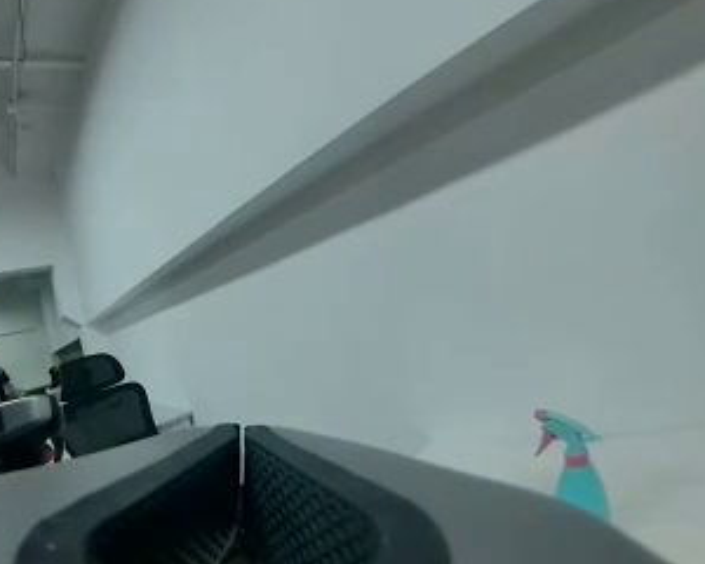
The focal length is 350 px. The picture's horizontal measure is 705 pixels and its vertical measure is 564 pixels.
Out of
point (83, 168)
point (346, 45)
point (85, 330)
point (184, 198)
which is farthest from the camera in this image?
point (85, 330)

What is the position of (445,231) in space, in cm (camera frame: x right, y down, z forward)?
(20.0, -10.6, 78.1)

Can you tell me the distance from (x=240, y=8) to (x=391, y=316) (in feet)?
2.94

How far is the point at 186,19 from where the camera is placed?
2.929 feet

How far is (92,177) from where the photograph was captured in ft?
5.66

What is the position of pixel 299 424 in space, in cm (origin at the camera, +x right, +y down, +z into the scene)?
(-16.3, 49.1, 118.0)

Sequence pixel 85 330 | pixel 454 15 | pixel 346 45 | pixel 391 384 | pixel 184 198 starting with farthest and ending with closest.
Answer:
pixel 85 330 → pixel 184 198 → pixel 391 384 → pixel 346 45 → pixel 454 15

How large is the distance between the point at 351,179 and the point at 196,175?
503 mm

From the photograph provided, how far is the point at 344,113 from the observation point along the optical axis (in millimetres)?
661

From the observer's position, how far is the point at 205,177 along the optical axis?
0.98 meters

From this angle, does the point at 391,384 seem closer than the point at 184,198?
Yes

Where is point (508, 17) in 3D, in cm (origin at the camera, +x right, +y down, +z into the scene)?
(25.8, -37.8, 45.9)

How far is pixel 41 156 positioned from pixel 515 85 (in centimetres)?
351.9

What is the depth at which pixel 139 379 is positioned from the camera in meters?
2.19

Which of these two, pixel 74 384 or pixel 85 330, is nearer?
pixel 74 384

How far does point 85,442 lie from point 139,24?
5.955ft

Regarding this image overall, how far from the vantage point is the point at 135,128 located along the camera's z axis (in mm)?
1236

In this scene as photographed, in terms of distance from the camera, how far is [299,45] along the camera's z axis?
68.2cm

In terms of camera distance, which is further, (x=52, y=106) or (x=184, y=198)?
(x=52, y=106)

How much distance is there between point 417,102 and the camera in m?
0.67

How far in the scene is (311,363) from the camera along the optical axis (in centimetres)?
110.1

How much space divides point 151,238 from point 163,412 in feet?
3.64

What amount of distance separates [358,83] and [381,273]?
444 mm
